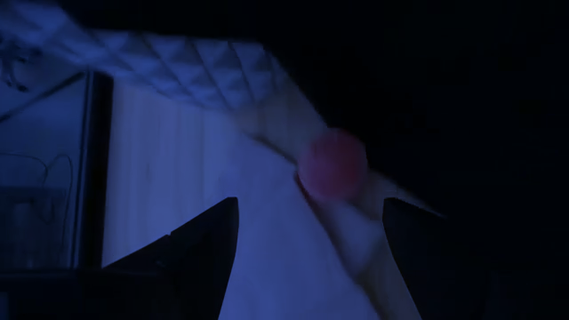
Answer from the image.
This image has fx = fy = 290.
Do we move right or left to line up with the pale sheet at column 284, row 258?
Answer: Left
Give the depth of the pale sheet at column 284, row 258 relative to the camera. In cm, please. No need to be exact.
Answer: 15 centimeters
